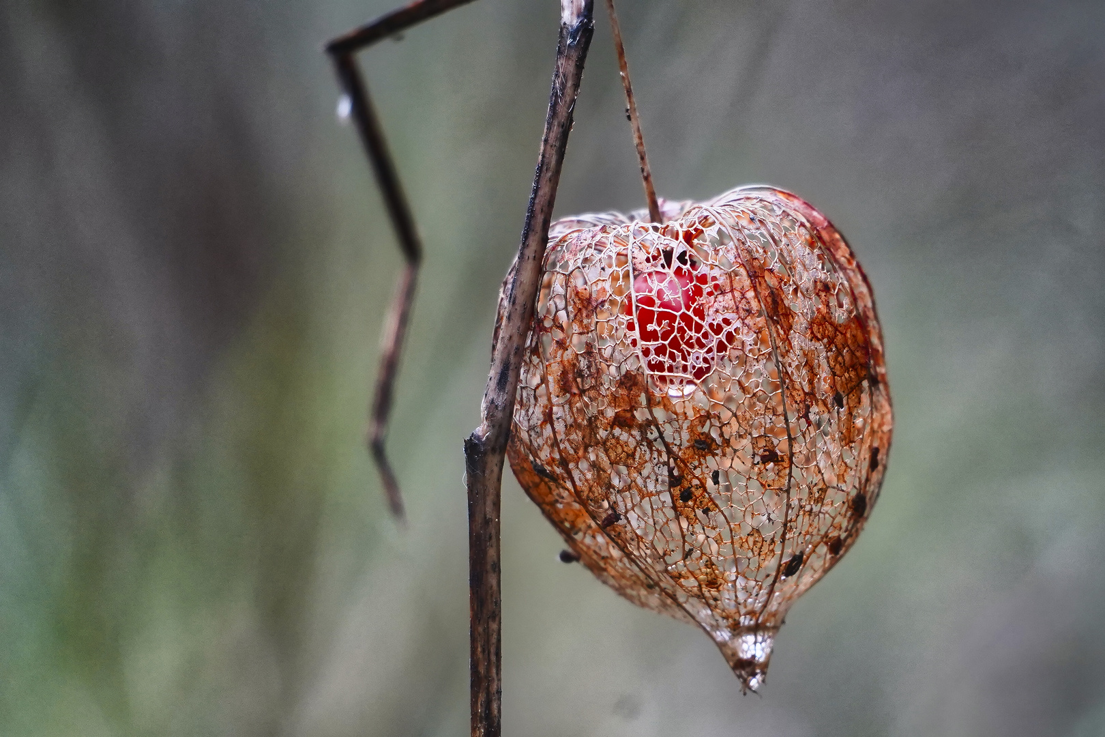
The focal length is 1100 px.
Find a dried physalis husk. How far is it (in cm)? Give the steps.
Location: (707, 408)
Endpoints: (689, 205), (747, 686)
Size in pixels = √((747 - 689)² + (686 - 205)²) = 484 px
Physical size ≈ 4.9 cm
Distance = focal length × physical size / size in pixels = 1100 × 4.9 / 484 = 11.1 cm
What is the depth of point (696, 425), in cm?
10.7
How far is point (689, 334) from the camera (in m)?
0.11
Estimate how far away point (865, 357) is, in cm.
11.4
